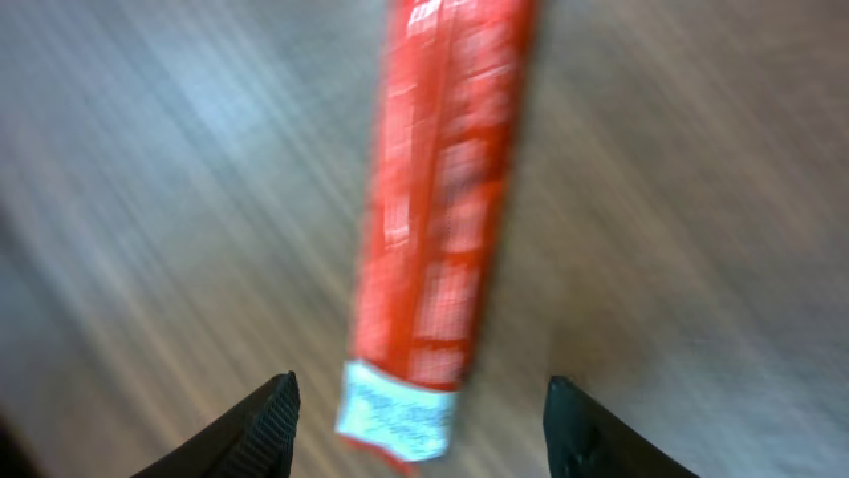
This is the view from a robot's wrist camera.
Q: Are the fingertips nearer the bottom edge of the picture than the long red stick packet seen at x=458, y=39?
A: Yes.
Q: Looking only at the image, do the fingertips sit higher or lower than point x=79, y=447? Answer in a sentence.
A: The fingertips are higher in the image.
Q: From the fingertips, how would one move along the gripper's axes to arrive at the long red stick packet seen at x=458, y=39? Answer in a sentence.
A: The end effector reaches the long red stick packet with its fingertips after moving 8 mm to the right, 72 mm up and 24 mm forward.
